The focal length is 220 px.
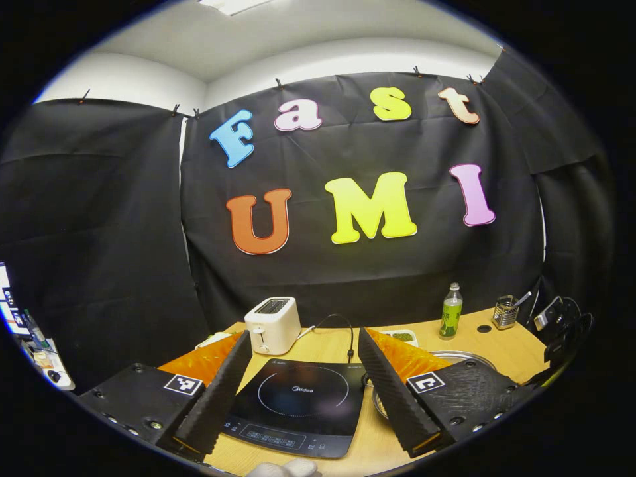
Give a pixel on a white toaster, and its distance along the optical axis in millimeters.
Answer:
(273, 324), 525 millimeters

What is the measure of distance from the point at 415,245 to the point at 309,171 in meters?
0.53

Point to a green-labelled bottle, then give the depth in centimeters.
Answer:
(450, 311), 46.0 centimeters

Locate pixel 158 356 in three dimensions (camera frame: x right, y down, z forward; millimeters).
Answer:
(-699, 591, 586)

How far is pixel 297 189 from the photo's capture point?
818 mm

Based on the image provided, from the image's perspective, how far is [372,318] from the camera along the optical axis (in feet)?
2.50

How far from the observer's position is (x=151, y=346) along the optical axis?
58.1 cm

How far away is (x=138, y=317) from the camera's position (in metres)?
0.58

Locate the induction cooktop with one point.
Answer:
[297, 405]

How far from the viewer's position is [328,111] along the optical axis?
79.7cm

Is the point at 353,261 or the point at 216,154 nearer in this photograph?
the point at 353,261

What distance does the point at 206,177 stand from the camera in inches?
34.25

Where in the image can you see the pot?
(381,407)

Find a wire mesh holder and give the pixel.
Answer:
(505, 313)

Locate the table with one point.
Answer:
(509, 348)

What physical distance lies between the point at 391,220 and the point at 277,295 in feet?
1.82

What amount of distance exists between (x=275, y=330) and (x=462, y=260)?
746 millimetres

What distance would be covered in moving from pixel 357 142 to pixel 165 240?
3.156ft

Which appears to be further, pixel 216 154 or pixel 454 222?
pixel 216 154

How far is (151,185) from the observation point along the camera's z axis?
0.72 metres

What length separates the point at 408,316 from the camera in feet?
2.43

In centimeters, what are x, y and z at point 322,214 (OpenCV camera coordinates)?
(1.7, -10.5, 80.5)

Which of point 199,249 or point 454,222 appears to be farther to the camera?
point 199,249
